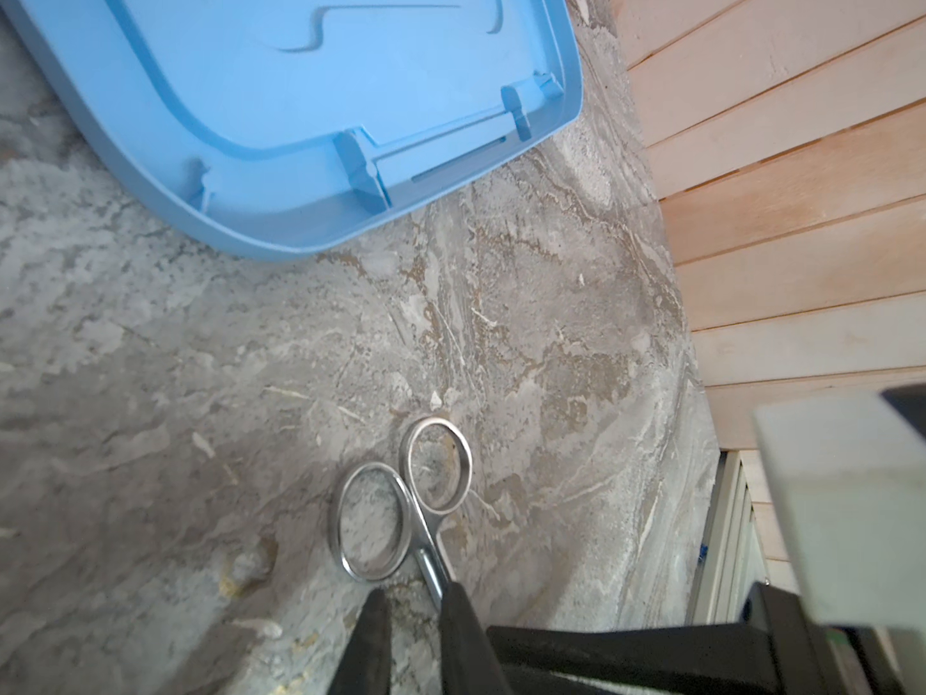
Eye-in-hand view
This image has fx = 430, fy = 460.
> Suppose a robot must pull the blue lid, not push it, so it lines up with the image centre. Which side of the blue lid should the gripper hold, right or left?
right
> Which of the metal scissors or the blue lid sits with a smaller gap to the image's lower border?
the metal scissors
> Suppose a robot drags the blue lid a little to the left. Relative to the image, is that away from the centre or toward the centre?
away from the centre
